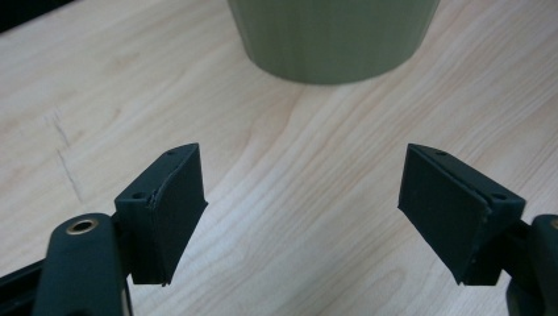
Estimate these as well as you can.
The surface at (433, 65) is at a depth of 9 in.
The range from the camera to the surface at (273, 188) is 7 in.
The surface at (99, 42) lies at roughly 12 in from the camera.
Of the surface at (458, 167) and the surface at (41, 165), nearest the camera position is the surface at (458, 167).
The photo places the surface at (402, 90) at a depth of 8 in.
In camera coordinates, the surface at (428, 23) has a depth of 8 in.
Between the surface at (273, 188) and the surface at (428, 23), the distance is 7 in.
